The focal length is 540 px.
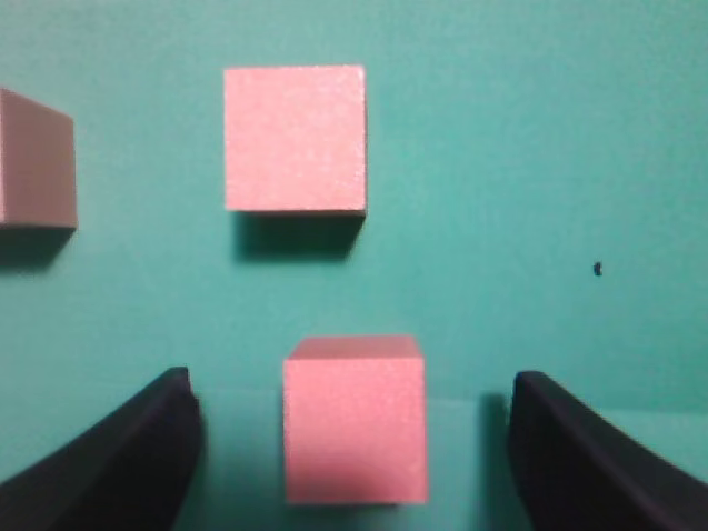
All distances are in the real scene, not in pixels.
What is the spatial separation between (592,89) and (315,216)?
0.079 metres

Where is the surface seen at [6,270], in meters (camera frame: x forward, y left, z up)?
(0.149, 0.094, -0.001)

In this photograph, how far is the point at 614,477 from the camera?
0.079m

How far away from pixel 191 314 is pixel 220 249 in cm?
1.9

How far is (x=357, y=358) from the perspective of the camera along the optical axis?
118 millimetres

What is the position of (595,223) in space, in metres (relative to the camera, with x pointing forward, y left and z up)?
(0.142, -0.063, 0.011)

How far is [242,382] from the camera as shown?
0.483ft

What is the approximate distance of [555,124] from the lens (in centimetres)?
14.2

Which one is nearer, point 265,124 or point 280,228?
point 265,124

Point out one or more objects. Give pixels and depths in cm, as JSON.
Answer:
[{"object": "matte pink cube", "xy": [354, 417], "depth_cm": 11.7}, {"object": "smooth teal table", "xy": [531, 166], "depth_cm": 14.2}]

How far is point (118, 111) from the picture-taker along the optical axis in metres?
0.147

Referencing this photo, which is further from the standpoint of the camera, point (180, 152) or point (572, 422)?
point (180, 152)

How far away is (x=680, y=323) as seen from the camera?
14.3 centimetres

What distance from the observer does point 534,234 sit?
143 mm

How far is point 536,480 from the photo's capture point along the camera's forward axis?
105 millimetres

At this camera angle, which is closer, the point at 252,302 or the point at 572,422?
the point at 572,422

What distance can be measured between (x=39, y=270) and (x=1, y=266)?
11mm

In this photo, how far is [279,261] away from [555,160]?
0.253 feet
